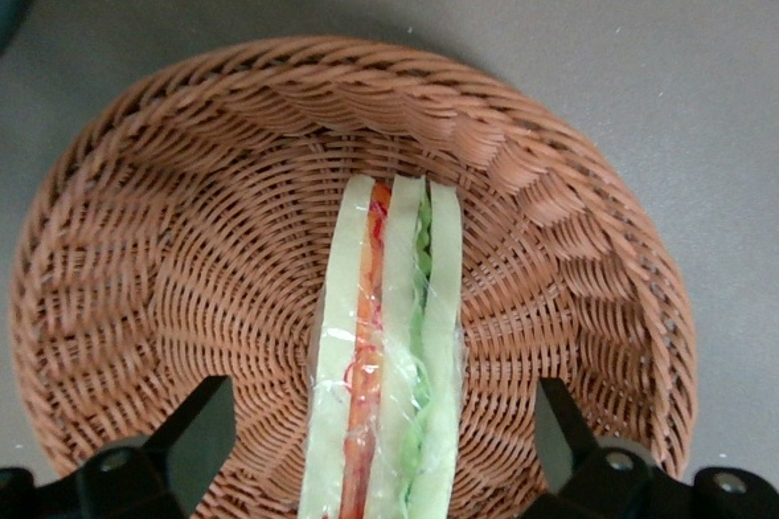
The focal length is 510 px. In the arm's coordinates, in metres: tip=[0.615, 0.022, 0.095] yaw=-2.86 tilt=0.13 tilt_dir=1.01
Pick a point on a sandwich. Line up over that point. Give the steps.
Sandwich: pixel (390, 366)
Where the gripper would land: (392, 372)
Error right in the picture ≈ -0.001 m
Error up in the picture ≈ 0.001 m
Picture right, in the arm's axes = (cos(yaw), sin(yaw)) = (cos(-2.86), sin(-2.86)) = (-0.961, -0.278)
Picture up, in the arm's axes = (-sin(yaw), cos(yaw)) = (0.278, -0.961)
Move = error right × picture right + error up × picture up = -0.001 × (-0.961, -0.278) + 0.001 × (0.278, -0.961) = (0.001, -0.001) m
Goal = tip + move = (0.615, 0.022) + (0.001, -0.001) = (0.616, 0.021) m
Length of the move = √(0.001² + (-0.001)²) = 0.001 m
Already lined up (within 0.02 m)? 0.001 < 0.02, so yes
